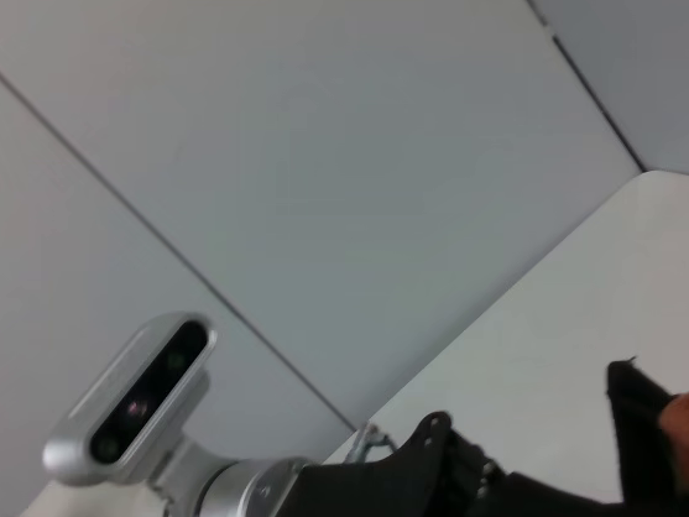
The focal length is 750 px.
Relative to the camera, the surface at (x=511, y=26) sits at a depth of 74 cm.
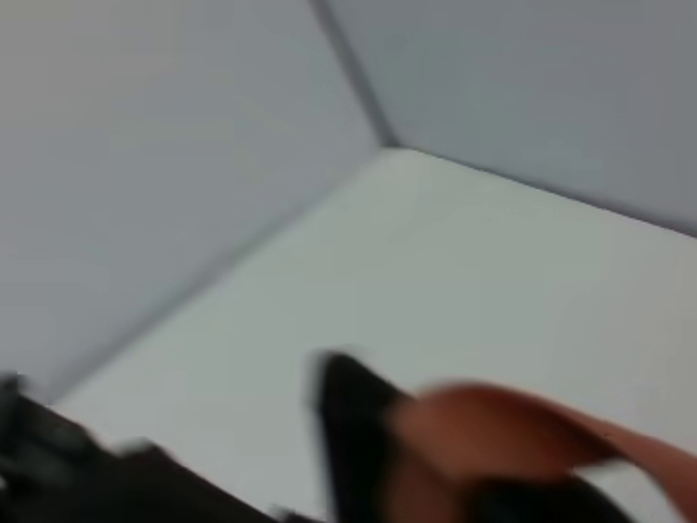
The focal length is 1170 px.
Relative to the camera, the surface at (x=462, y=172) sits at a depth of 78 cm.
